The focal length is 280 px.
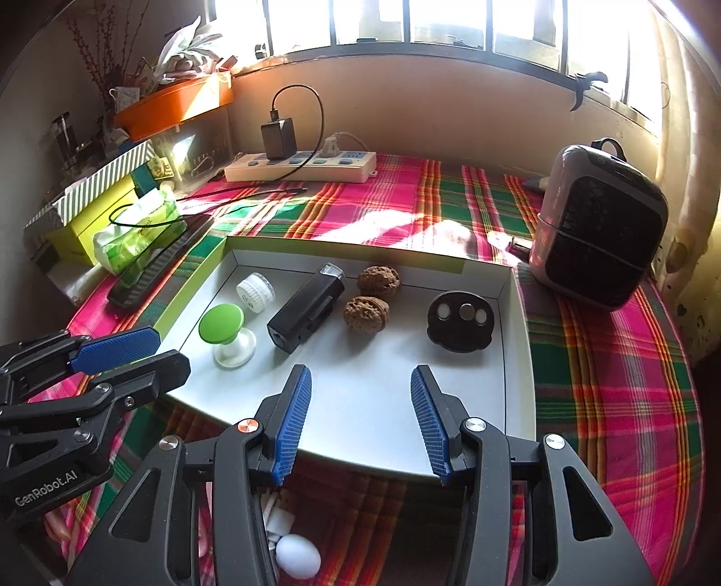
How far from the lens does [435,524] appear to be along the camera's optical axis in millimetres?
107

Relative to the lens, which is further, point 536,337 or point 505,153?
point 505,153

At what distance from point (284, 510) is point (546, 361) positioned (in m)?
0.20

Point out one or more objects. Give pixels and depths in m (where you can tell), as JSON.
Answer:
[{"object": "white cap", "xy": [255, 292], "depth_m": 0.190}, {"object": "shallow white tray", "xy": [383, 406], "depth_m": 0.156}, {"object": "green-topped stopper", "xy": [221, 325], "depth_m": 0.162}, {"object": "small dark heater", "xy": [600, 235]}, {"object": "black round disc", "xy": [461, 321], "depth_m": 0.173}, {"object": "white egg", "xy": [298, 557]}]

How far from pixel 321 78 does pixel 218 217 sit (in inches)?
13.21

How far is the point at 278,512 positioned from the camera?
11.4cm

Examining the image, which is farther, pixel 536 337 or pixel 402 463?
pixel 536 337

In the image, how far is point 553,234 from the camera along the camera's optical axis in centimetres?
17.5

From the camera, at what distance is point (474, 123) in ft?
1.23

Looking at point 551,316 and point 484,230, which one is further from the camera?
point 484,230

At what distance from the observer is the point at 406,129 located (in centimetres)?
42.6

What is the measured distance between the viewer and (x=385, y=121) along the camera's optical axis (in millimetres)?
427

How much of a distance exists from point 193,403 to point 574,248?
0.30 metres

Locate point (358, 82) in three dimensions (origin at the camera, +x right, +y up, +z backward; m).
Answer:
(-0.001, 0.397, -0.386)

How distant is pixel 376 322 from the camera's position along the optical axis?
0.17 metres

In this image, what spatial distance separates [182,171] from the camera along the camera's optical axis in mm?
422

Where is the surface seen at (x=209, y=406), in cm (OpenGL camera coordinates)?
(-9.9, -6.9, -15.5)

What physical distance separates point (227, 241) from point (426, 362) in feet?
0.64
